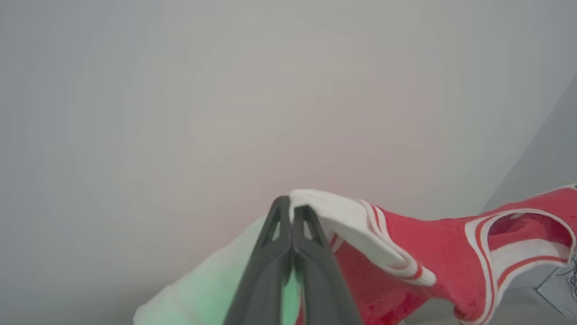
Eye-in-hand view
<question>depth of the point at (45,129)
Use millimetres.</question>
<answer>240</answer>
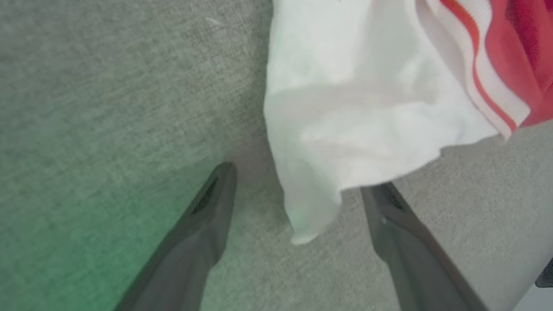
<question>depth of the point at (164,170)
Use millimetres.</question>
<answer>103</answer>
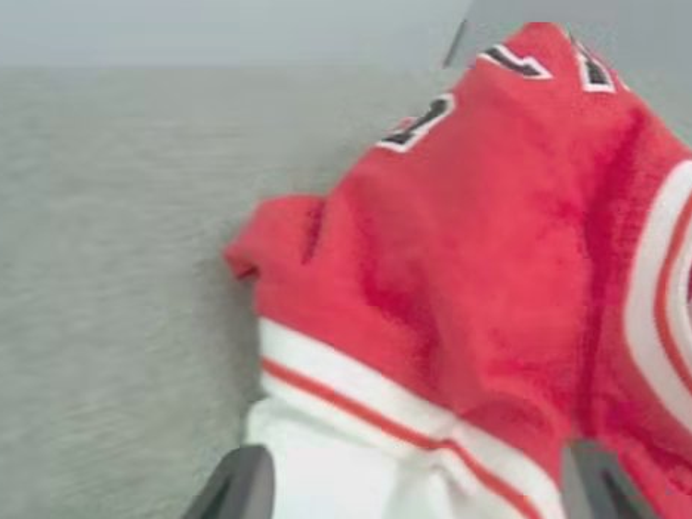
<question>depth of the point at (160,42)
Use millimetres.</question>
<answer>482</answer>
